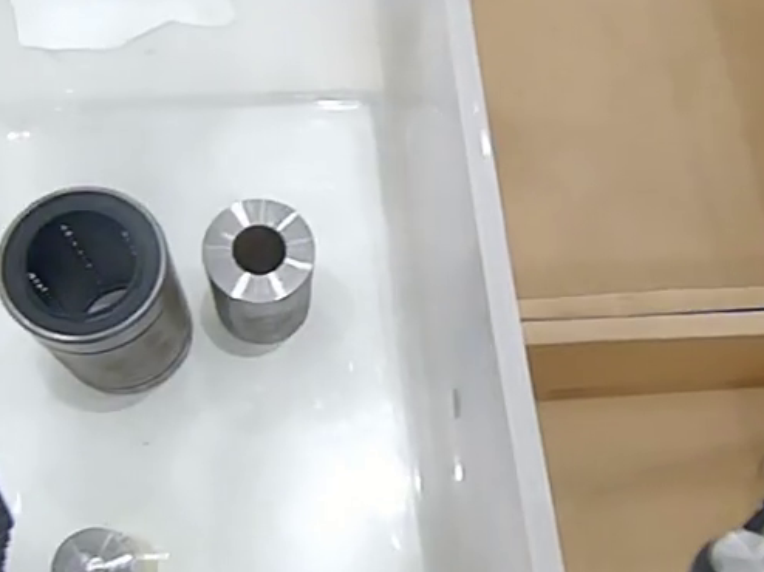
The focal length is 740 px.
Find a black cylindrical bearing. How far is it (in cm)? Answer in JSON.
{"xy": [81, 272], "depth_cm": 26.4}
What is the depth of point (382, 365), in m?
0.297
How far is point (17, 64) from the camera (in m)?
0.283
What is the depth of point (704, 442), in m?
0.297
